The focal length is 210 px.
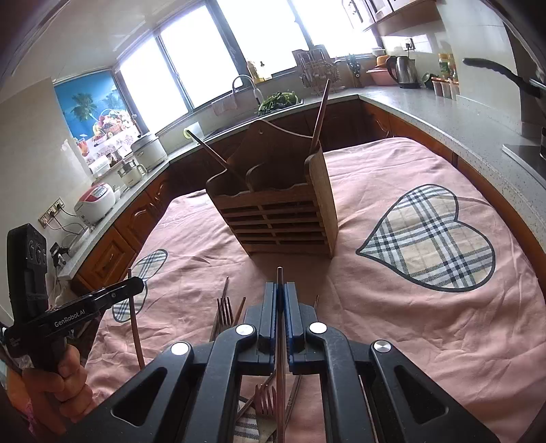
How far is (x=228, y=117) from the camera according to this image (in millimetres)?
1656

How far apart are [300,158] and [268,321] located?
21.9 cm

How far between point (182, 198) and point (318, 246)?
1.903ft

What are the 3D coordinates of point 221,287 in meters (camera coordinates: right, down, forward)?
(-0.085, 0.082, 0.308)

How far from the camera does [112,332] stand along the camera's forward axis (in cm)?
29.9

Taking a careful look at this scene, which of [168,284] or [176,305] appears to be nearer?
[176,305]

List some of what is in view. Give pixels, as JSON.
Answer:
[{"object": "thin darker chopstick", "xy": [281, 358]}]

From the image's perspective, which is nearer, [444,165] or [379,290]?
[379,290]

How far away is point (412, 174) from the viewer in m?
0.337

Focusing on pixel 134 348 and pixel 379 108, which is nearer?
pixel 134 348

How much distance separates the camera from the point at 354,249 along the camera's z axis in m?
0.274

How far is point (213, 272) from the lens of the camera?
344 millimetres

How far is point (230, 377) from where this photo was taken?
5.0cm

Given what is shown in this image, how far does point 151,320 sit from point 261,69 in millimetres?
1915

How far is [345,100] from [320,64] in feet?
1.611

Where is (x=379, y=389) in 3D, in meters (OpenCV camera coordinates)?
(0.032, 0.048, 0.046)

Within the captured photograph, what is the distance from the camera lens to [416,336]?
15.7cm

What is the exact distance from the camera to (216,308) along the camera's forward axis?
0.281 metres
